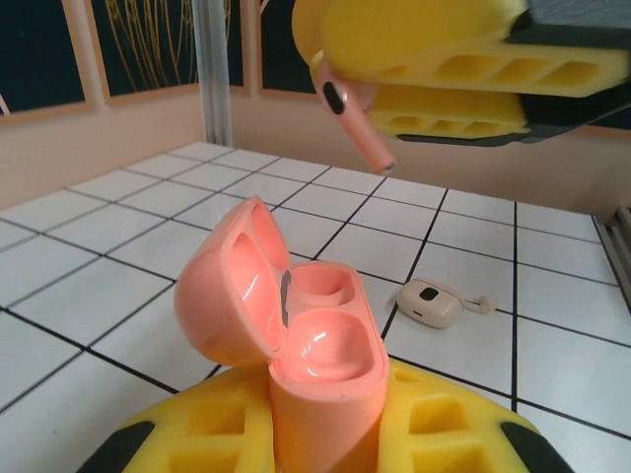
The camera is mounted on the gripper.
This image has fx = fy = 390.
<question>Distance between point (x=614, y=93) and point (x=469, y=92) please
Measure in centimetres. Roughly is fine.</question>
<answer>It comes to 4 centimetres.</answer>
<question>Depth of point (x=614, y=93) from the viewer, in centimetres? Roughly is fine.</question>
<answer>Depth: 11 centimetres.</answer>
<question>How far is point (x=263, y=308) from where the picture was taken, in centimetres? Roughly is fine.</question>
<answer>Point (x=263, y=308) sits about 7 centimetres away.</answer>
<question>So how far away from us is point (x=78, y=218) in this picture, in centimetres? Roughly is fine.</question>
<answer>Maybe 48 centimetres.</answer>
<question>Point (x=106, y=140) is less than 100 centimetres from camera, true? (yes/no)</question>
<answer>yes</answer>
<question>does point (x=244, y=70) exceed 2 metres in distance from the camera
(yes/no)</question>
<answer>no</answer>
